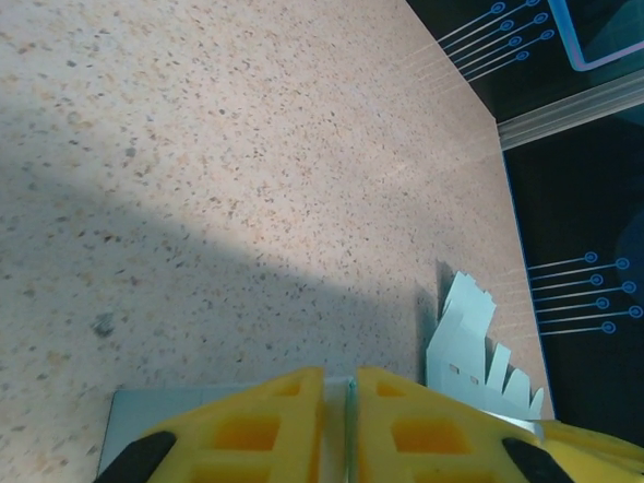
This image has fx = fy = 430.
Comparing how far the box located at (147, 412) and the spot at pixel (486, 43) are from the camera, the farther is the spot at pixel (486, 43).
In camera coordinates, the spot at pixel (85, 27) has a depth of 175 millimetres.
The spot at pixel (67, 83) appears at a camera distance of 164 millimetres.
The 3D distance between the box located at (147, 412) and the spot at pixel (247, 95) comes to 172 millimetres.
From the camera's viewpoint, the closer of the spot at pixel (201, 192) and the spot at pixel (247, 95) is the spot at pixel (201, 192).
